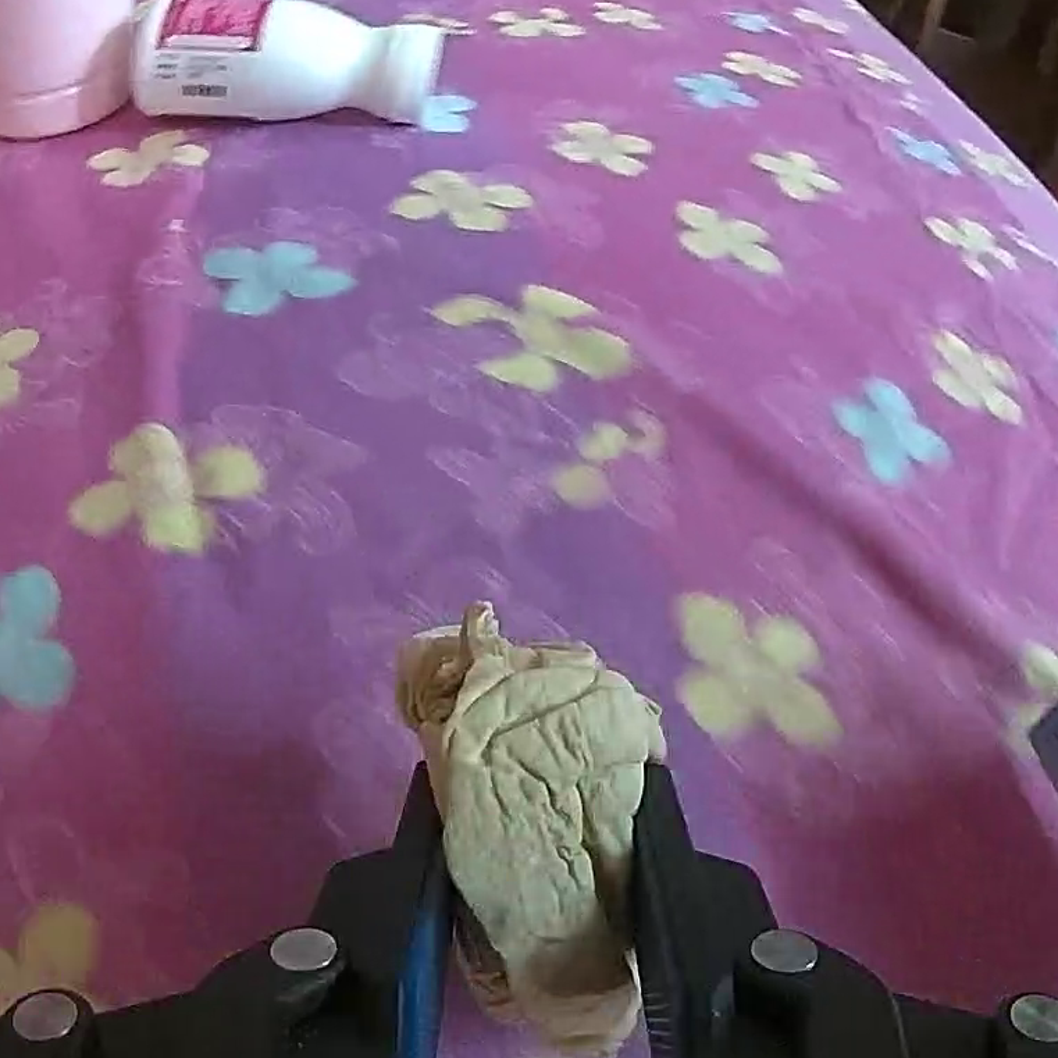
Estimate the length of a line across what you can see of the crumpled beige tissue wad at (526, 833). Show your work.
True size ≈ 2.4 cm
Endpoints: (444, 856), (639, 803)
Size in pixels = sqrt((639 - 444)^2 + (856 - 803)^2) = 202 px
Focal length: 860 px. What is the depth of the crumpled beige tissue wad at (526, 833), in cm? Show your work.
Distance = focal length * true size / size in pixels = 860 * 2.4 / 202 = 10.2 cm
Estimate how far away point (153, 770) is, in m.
0.150
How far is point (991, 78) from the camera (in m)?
1.084
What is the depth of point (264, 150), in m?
0.264
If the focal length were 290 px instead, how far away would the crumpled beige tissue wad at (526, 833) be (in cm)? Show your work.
Distance = focal length * true size / size in pixels = 290 * 2.4 / 202 = 3.4 cm
